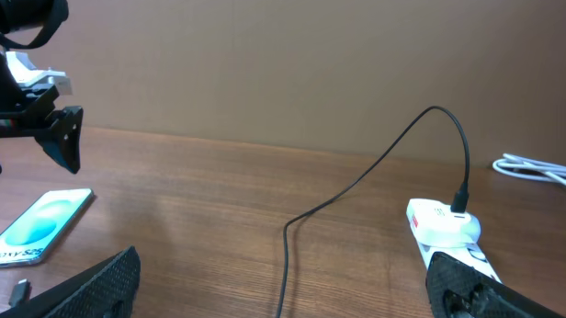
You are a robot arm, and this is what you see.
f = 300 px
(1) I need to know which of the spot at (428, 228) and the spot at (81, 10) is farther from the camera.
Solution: spot at (81, 10)
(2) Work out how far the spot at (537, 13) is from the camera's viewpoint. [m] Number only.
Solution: 0.466
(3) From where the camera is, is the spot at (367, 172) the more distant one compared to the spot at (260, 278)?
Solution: yes
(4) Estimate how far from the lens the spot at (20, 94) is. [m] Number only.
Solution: 0.294
